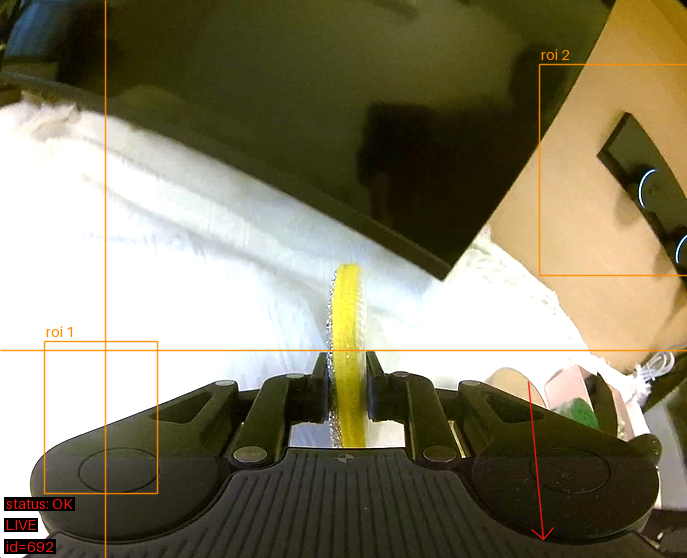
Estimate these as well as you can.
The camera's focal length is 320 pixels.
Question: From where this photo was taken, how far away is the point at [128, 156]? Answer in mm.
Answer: Roughly 240 millimetres

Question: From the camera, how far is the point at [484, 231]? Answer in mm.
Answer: Roughly 363 millimetres

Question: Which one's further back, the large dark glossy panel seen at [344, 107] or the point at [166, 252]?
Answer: The large dark glossy panel seen at [344, 107]

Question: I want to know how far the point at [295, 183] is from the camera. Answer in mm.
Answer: Roughly 271 millimetres

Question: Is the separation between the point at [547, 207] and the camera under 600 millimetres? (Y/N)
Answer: Y

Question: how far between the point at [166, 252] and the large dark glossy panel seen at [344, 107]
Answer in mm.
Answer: Roughly 171 millimetres

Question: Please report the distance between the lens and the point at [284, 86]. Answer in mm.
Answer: Roughly 223 millimetres

